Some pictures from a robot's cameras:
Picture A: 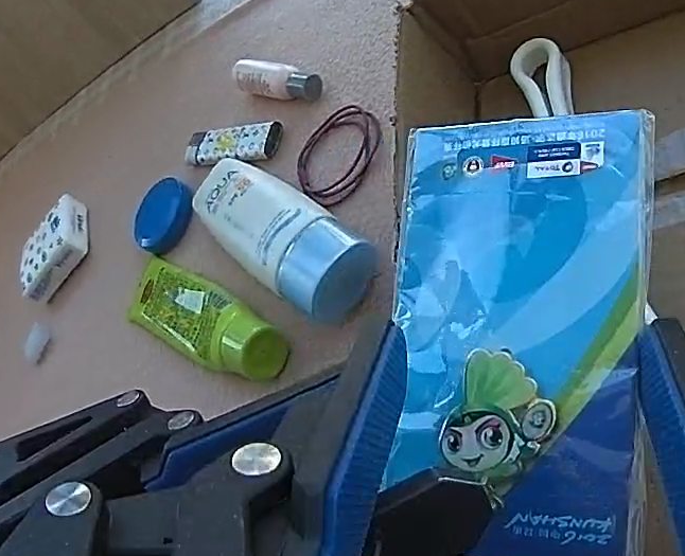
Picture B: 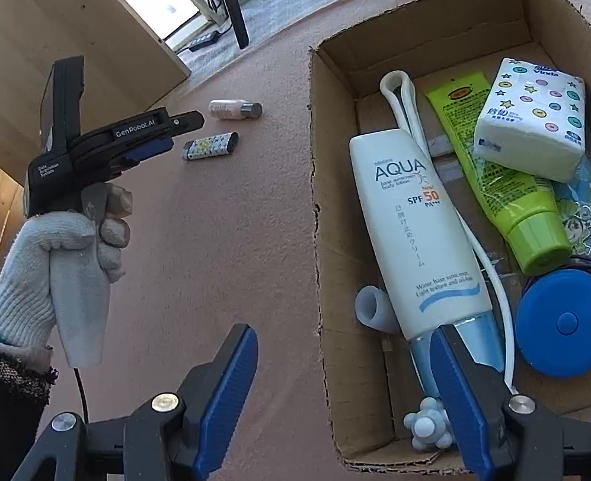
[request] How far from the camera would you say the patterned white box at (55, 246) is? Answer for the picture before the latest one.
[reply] Roughly 47.4 centimetres.
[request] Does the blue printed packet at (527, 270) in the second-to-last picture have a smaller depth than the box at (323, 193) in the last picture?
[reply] Yes.
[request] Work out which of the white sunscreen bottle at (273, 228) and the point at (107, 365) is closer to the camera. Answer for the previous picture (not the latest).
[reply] The white sunscreen bottle at (273, 228).
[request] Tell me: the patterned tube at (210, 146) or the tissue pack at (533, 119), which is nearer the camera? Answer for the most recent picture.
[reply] The tissue pack.
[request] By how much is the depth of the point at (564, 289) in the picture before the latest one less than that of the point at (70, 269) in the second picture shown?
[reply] 12.3 centimetres.
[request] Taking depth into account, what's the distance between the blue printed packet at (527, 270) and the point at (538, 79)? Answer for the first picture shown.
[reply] Roughly 16.4 centimetres.
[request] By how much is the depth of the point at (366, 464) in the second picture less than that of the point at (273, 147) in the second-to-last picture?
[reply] 25.3 centimetres.
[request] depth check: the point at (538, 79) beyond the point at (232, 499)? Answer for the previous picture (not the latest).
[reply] Yes.
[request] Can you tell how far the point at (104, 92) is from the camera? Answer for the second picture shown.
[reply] Roughly 52.0 centimetres.
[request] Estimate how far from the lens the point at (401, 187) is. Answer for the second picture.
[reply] Roughly 17.6 centimetres.
